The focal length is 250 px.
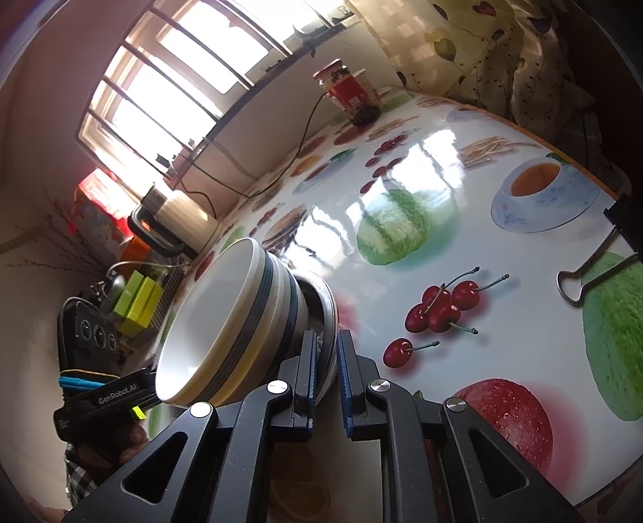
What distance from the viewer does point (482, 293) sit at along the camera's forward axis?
0.12m

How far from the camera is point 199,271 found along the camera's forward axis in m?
0.55

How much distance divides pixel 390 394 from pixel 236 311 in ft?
0.21

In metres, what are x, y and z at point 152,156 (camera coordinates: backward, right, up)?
(-0.628, -0.575, 0.398)

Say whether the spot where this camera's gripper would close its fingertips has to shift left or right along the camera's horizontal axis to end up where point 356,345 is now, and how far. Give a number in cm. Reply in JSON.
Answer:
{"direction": "right", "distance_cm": 2.2}

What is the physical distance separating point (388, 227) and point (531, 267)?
0.399 feet

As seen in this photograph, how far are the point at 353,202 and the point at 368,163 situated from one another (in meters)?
0.07

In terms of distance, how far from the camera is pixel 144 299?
1.927 feet

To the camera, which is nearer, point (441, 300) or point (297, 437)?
point (297, 437)

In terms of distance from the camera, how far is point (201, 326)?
0.16 meters

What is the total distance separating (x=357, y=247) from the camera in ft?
0.69

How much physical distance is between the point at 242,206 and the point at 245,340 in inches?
23.60

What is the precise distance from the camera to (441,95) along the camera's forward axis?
0.38 meters

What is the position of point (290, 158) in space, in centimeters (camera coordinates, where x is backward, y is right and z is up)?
(-59.3, -7.9, 30.0)

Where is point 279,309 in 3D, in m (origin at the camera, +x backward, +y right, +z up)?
(-0.109, -0.019, -0.016)

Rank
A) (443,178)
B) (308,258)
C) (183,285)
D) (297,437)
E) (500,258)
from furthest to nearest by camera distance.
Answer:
(183,285)
(308,258)
(443,178)
(500,258)
(297,437)

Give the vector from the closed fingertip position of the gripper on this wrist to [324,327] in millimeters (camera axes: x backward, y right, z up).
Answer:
(-3, 1, 7)

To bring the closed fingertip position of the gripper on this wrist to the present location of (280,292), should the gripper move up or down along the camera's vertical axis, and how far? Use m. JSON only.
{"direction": "up", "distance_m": 0.028}

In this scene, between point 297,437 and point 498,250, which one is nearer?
point 297,437

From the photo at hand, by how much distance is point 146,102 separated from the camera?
0.49 meters

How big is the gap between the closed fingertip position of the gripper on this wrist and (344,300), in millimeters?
62

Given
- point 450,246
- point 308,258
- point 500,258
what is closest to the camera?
point 500,258

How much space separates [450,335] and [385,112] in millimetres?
423

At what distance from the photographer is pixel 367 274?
0.610 ft

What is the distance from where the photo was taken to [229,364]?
3.56 inches
